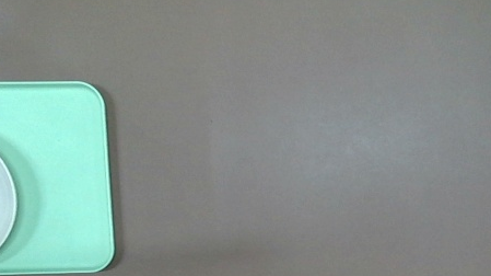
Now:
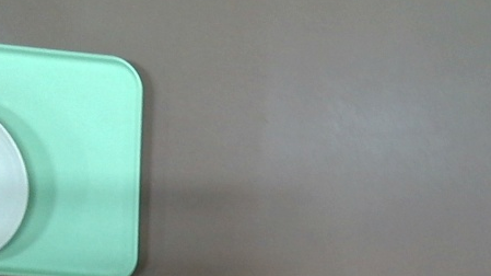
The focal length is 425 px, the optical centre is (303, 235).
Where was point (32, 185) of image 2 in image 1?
[19, 196]
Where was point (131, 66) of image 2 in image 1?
[94, 87]
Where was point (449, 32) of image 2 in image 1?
[354, 31]
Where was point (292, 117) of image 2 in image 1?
[232, 115]
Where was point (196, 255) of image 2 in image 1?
[163, 241]
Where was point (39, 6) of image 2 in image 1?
[15, 47]
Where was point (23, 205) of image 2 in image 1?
[13, 213]
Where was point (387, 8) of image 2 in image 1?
[300, 17]
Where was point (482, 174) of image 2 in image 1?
[400, 145]
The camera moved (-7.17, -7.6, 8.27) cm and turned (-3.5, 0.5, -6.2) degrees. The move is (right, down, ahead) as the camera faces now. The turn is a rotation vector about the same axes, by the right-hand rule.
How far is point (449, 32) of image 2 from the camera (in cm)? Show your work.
Match in image 1: (354, 31)
Lens distortion: small
Corrected for the turn = (354, 31) rotated by (3.5, -0.5, 6.2) degrees = (376, 5)
Parallax in x = 376 − 449 = -73 px
Pixels from centre = 376 − 303 = 73 px
Depth = (focal length × move right − pixels from centre × move ahead) ÷ parallax = (425 × (-7.17) − 73 × 8.27) ÷ (-73) = (-3047.25 − 603.71) ÷ (-73) = -3650.96 ÷ (-73) = 50.0 cm
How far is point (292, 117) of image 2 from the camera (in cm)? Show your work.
Match in image 1: (232, 115)
Lens distortion: small
Corrected for the turn = (232, 115) rotated by (3.5, -0.5, 6.2) degrees = (242, 79)
Parallax in x = 242 − 292 = -50 px
Pixels from centre = 242 − 303 = -61 px
Depth = (focal length × move right − pixels from centre × move ahead) ÷ parallax = (425 × (-7.17) − (-61) × 8.27) ÷ (-50) = (-3047.25 − (-504.47)) ÷ (-50) = -2542.78 ÷ (-50) = 50.9 cm
